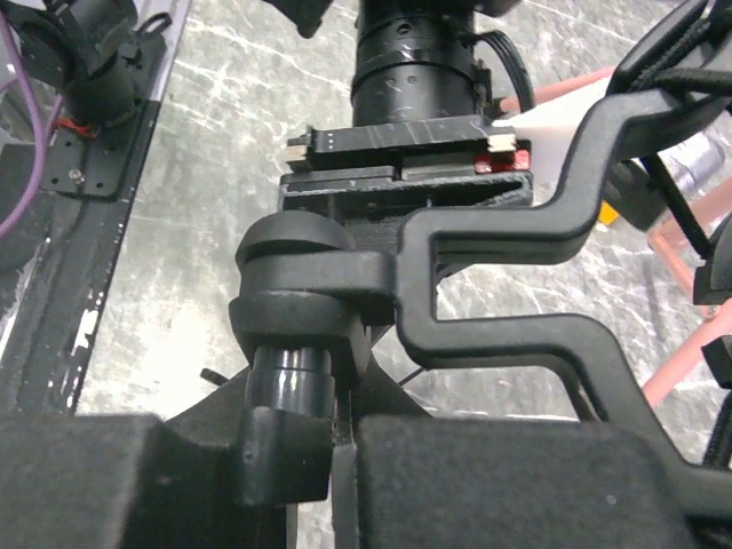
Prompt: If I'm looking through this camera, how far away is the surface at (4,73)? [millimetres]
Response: approx. 470 millimetres

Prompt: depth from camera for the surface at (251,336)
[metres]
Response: approx. 0.088 metres

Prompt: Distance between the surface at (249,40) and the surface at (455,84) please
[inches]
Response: approx. 15.2 inches

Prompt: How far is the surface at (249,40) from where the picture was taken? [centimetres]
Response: approx. 52.5 centimetres

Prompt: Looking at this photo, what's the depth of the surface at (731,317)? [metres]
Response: approx. 0.298 metres

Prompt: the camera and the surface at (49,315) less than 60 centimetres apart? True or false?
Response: true

